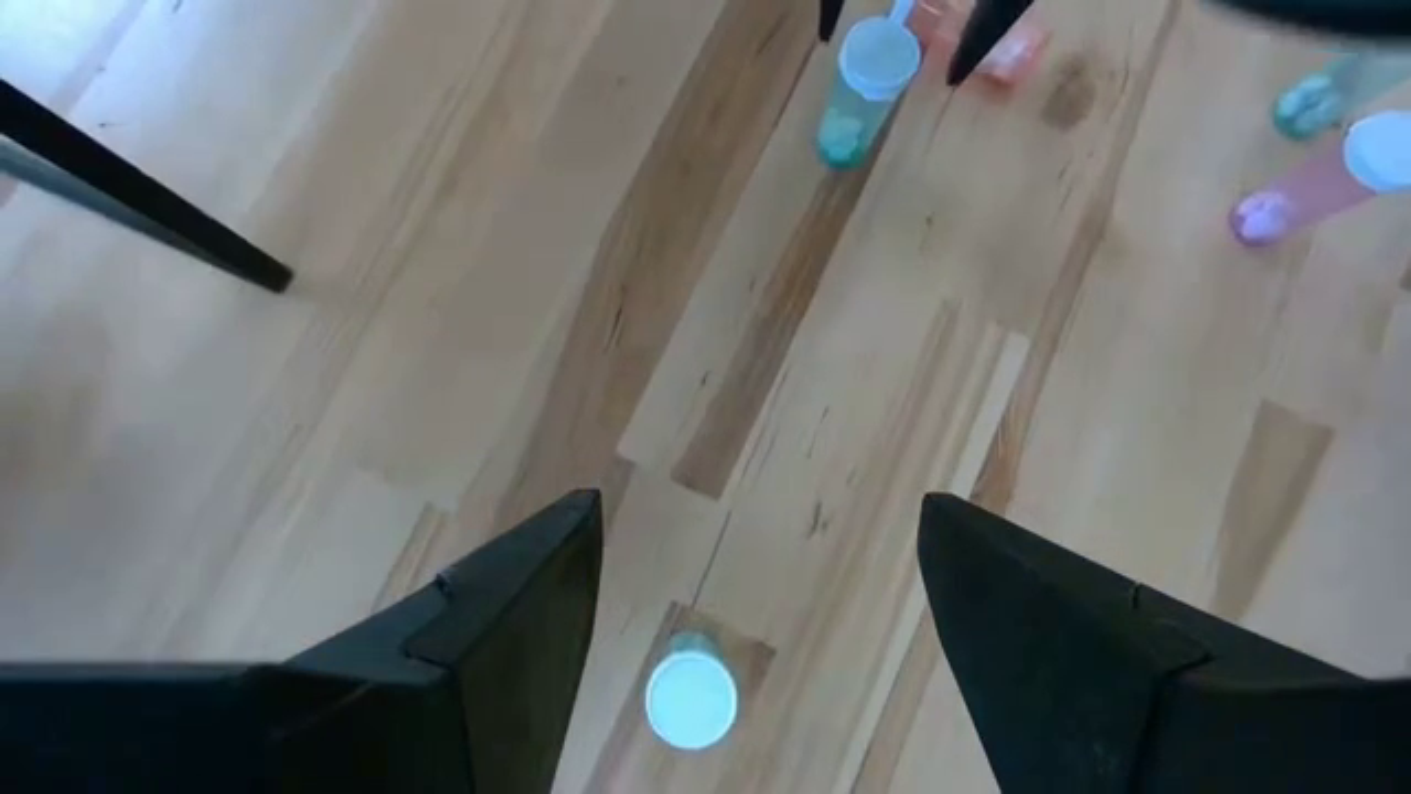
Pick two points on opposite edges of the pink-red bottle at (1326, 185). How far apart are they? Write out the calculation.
Physical span ≈ 2.3 cm
Endpoints: (1313, 153), (1337, 212)
Apparent span = sqrt((1337 - 1313)^2 + (212 - 153)^2) = 64 px
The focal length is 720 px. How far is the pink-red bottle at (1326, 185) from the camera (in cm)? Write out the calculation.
Depth = focal length * physical span / apparent span = 720 * 2.3 / 64 = 25.9 cm
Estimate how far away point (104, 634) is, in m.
0.258
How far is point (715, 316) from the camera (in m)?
0.285
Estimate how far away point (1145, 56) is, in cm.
30.8
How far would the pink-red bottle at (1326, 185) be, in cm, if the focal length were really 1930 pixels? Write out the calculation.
Depth = focal length * physical span / apparent span = 1930 * 2.3 / 64 = 69.4 cm
